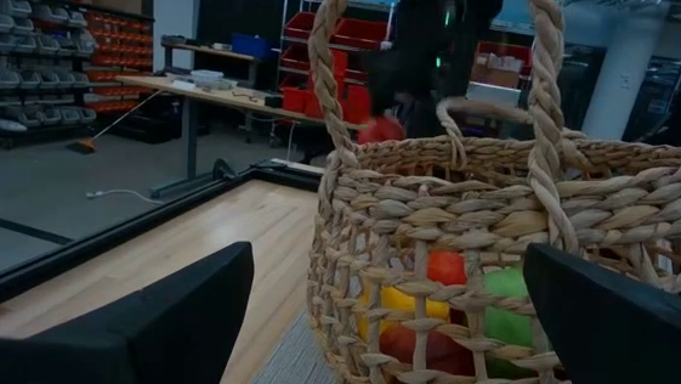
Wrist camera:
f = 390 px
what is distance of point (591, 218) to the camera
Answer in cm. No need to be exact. approx. 13 centimeters
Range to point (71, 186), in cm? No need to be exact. approx. 268 centimeters
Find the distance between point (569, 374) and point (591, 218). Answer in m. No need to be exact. approx. 0.07 meters
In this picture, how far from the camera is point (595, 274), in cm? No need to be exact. approx. 8 centimeters
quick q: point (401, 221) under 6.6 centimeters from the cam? no
